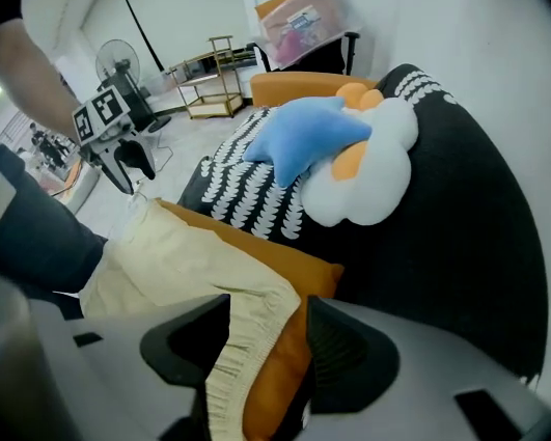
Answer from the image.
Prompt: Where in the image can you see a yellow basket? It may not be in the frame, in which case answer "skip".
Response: skip

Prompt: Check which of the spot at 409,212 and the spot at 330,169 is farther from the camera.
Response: the spot at 330,169

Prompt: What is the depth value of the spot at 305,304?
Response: 21.5cm

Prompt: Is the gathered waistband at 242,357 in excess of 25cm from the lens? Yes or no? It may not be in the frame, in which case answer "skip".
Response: no

